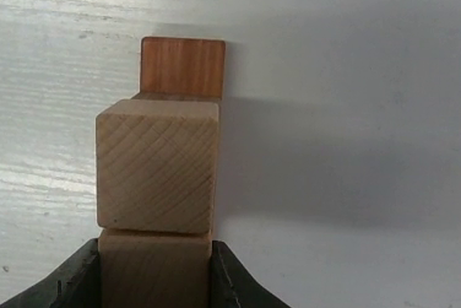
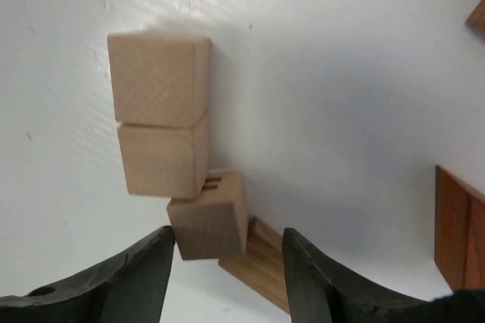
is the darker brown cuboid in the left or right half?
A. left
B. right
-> B
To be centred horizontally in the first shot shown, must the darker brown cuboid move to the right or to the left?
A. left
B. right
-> B
